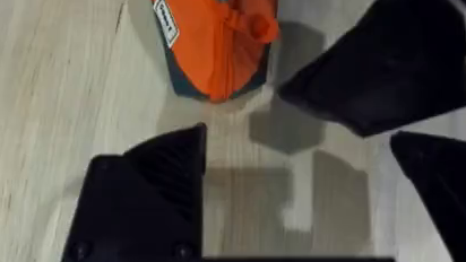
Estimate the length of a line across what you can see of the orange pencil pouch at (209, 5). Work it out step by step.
True size ≈ 9.5 cm
Endpoints: (153, 5), (276, 5)
Size in the image = 276 - 153 = 123 px
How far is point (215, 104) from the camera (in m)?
0.34
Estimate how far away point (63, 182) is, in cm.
32.5
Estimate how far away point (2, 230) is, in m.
0.32
